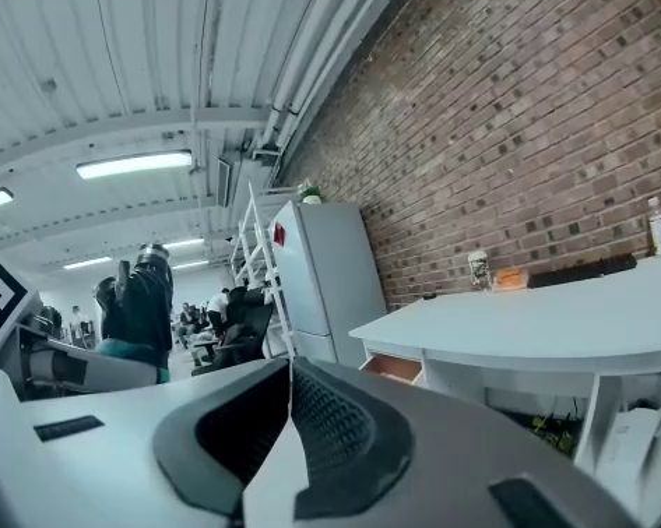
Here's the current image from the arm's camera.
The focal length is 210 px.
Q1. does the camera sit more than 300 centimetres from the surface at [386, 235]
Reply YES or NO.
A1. NO

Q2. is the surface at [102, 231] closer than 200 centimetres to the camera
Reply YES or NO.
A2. NO

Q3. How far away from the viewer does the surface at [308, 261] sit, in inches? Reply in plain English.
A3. The range from the camera to the surface at [308, 261] is 47.6 inches.

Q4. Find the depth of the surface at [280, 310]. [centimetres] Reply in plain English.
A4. The camera is separated from the surface at [280, 310] by 161.3 centimetres.

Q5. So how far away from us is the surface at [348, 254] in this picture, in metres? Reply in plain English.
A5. Relative to the camera, the surface at [348, 254] sits at a depth of 1.373 metres.

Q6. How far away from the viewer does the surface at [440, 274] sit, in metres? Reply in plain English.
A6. From the viewpoint of this photo, the surface at [440, 274] is 1.155 metres away.

